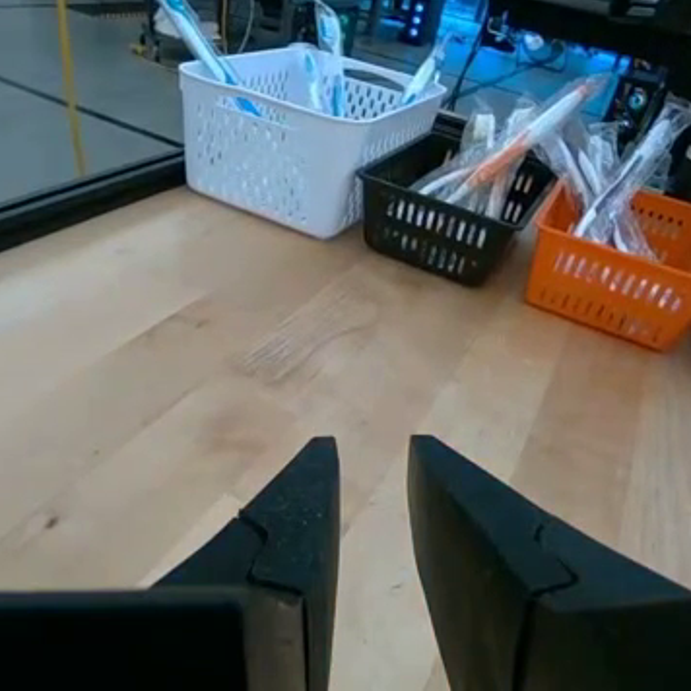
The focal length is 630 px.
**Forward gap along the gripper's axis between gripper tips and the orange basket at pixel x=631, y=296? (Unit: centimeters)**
About 26.0 centimeters.

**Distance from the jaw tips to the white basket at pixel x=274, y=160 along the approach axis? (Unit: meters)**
About 0.336 meters.

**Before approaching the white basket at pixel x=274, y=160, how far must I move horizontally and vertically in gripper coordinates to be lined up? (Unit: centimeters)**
3.6 centimeters left, 3.0 centimeters up.

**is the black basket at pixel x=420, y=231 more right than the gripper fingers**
Yes.

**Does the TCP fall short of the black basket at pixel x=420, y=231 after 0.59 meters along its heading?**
No.

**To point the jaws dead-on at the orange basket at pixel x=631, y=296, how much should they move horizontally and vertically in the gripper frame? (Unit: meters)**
0.177 meters right, 0.042 meters down.

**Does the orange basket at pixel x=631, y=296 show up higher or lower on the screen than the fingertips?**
Higher.

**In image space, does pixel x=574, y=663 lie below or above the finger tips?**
Below.

